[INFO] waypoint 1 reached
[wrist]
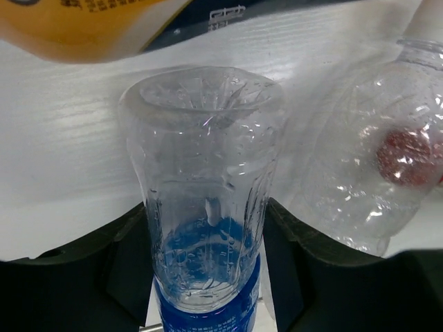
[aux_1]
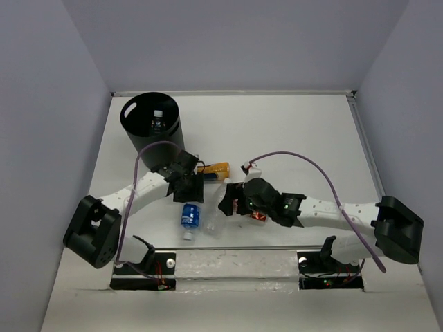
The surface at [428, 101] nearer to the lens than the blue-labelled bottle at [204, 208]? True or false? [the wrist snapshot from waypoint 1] false
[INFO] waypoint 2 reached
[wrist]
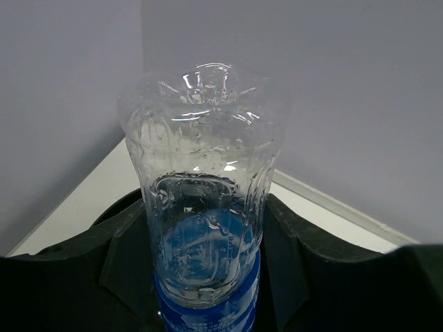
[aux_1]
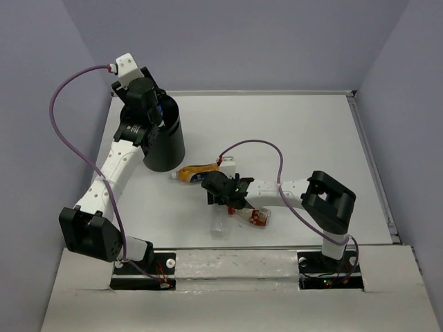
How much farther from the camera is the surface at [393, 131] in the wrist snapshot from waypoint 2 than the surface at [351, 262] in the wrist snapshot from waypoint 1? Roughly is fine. 0.40 meters
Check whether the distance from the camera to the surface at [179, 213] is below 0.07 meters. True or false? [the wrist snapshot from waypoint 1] false
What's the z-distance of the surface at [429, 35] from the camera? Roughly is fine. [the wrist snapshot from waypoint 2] approximately 0.33 meters
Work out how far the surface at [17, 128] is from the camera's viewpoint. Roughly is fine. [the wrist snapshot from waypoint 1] approximately 0.14 meters
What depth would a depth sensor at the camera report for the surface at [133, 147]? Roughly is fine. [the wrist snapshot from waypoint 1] approximately 0.15 meters
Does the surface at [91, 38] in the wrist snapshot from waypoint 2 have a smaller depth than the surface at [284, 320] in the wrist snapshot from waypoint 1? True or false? false
